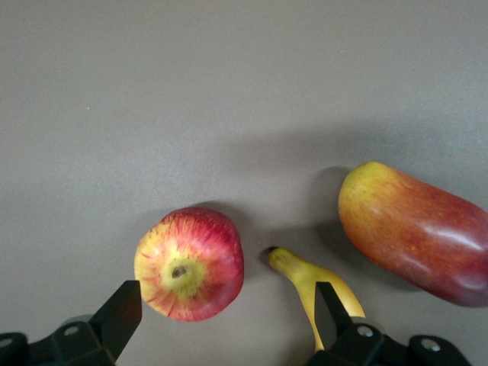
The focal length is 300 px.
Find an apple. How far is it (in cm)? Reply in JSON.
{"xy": [188, 261], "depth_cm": 17.2}
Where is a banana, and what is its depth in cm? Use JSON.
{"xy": [303, 274], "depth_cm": 21.2}
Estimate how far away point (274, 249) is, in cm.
23.2
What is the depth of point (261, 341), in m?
0.238
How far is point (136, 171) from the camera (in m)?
0.234
